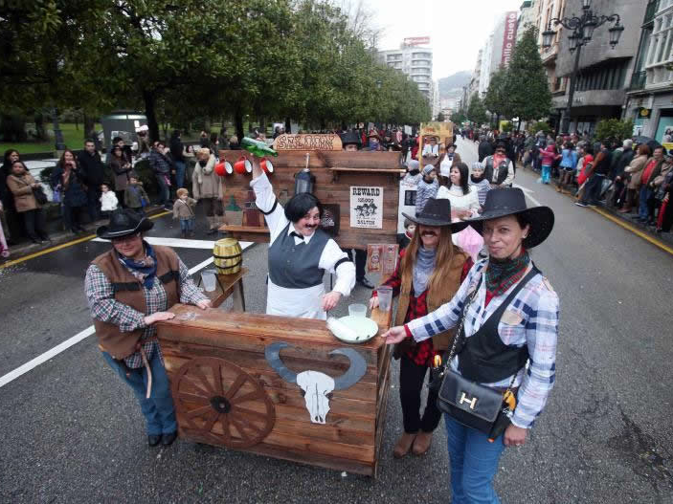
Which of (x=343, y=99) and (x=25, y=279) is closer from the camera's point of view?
(x=25, y=279)

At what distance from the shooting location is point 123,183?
1026 centimetres

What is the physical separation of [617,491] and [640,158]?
35.0 feet

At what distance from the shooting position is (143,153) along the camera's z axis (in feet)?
76.3

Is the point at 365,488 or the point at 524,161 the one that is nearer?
the point at 365,488

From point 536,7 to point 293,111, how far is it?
5433cm

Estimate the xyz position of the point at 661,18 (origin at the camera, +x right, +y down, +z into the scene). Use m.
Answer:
(17.56, -12.59, 21.41)

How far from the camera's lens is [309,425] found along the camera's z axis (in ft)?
9.13

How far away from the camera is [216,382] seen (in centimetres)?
281

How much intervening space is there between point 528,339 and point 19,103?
11427 mm

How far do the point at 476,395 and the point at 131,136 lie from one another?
29307 mm

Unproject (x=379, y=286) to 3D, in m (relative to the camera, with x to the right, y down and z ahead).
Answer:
(0.34, 0.27, 3.14)

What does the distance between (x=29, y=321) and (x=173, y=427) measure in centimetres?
351

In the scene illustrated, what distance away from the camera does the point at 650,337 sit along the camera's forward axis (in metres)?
5.04

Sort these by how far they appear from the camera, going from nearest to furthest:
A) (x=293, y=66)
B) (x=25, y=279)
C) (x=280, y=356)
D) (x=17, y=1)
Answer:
(x=280, y=356)
(x=17, y=1)
(x=25, y=279)
(x=293, y=66)

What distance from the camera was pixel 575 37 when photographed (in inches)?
626

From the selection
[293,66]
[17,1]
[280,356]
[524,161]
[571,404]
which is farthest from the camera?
[524,161]

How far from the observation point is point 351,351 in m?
2.46

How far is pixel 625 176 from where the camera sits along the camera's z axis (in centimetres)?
1161

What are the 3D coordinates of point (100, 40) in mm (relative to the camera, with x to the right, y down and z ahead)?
(-5819, -5234, 9980)

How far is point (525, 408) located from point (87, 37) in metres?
9.99

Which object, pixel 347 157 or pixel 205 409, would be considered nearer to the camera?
pixel 205 409

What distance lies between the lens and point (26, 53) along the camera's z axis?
785cm
